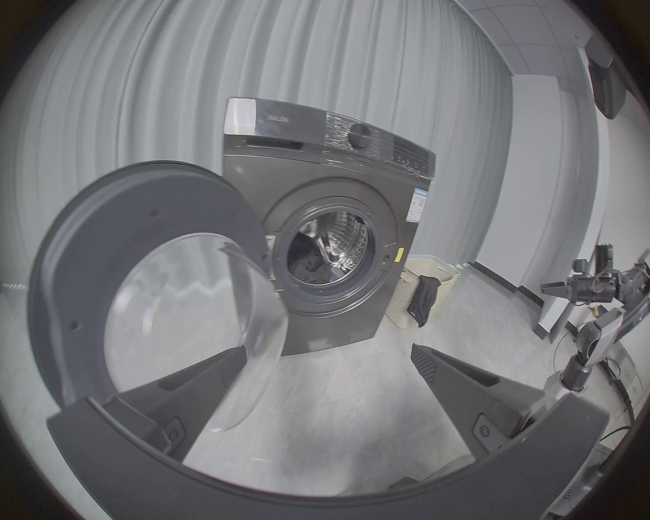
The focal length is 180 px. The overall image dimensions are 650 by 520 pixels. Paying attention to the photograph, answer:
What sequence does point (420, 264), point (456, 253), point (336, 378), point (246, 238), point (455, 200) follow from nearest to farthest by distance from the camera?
point (246, 238)
point (336, 378)
point (420, 264)
point (455, 200)
point (456, 253)

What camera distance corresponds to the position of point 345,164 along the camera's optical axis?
38.7cm

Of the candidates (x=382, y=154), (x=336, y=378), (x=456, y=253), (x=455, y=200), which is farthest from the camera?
(x=456, y=253)

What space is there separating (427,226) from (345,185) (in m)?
1.260

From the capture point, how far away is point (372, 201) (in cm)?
47.1

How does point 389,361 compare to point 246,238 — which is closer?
point 246,238

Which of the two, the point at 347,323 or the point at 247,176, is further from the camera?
the point at 347,323

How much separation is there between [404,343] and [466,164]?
5.229 feet

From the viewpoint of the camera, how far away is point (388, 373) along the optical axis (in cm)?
65.3

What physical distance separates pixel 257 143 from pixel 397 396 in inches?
36.54

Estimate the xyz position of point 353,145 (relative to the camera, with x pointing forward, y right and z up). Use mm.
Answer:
(361, 67, 262)

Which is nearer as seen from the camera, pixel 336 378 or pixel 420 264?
pixel 336 378

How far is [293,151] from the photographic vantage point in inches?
13.37

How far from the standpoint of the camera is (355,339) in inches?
29.55

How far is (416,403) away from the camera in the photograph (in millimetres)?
526

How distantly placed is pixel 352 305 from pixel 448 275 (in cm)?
70.9

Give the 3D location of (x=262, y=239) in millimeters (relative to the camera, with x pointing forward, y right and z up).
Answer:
(355, -130, 40)

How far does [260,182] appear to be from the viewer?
13.91 inches

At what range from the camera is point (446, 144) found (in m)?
1.040

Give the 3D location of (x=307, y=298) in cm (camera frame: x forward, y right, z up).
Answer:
(55.8, -5.5, -12.8)

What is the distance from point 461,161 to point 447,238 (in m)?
0.747

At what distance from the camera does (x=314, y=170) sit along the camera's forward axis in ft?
1.229

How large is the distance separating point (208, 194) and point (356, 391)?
2.467ft
